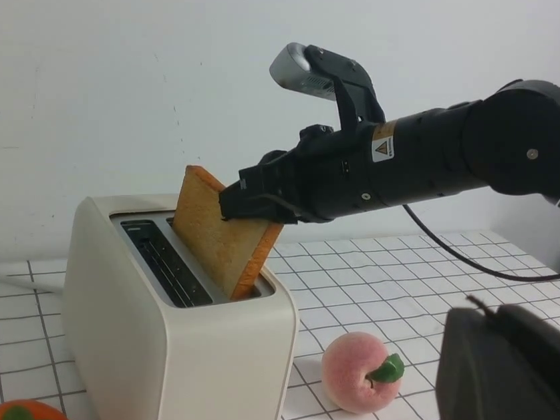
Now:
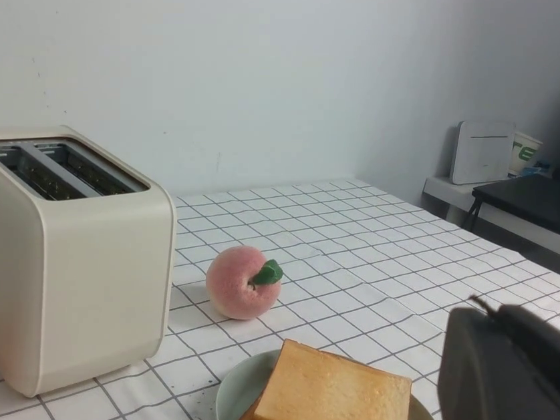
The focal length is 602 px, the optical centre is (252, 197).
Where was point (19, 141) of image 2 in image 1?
[153, 214]
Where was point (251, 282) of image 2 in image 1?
[369, 376]
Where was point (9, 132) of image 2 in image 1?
[144, 202]
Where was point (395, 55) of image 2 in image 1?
hidden
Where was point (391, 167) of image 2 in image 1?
[532, 220]
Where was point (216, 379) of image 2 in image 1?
out of view
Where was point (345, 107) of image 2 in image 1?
hidden
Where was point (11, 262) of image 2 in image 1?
[133, 357]
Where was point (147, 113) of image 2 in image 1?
hidden
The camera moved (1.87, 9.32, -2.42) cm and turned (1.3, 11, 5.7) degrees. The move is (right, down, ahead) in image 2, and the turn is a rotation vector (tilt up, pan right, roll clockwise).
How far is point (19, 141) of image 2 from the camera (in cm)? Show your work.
In image 1: (153, 214)
Lens distortion: small
With the camera's turn undone = (153, 214) rotated by (-1.3, -11, -5.7) degrees = (32, 245)
Shift in y = 245 - 141 = 104 px
Pixels from centre = 245 - 197 = 48 px
Depth = (focal length * move down - pixels from centre * move ahead) / shift = (602 * 9.32 - 48 * (-2.42)) / 104 = (5610.64 - (-116.16)) / 104 = 5726.8 / 104 = 55.1 cm
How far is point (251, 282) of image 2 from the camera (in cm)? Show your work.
In image 1: (369, 376)
Lens distortion: small
With the camera's turn undone = (369, 376) rotated by (-1.3, -11, -5.7) degrees = (270, 380)
Shift in y = 380 - 282 = 98 px
Pixels from centre = 380 - 197 = 183 px
Depth = (focal length * move down - pixels from centre * move ahead) / shift = (602 * 9.32 - 183 * (-2.42)) / 98 = (5610.64 - (-442.86)) / 98 = 6053.5 / 98 = 61.8 cm
